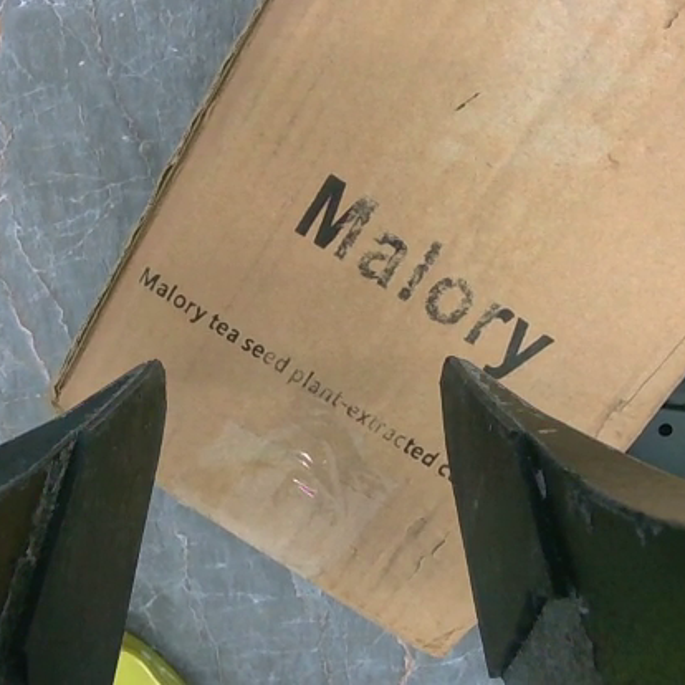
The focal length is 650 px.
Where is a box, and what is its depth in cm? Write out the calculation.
Location: (477, 143)
Edges: (206, 104), (670, 392)
Span in the image = sqrt((670 - 206)^2 + (392 - 104)^2) = 546 px
Physical span ≈ 16.7 cm
Distance = focal length * physical span / span in the image = 650 * 16.7 / 546 = 19.9 cm
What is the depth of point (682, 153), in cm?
18.2
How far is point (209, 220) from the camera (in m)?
0.20
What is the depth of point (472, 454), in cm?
12.0
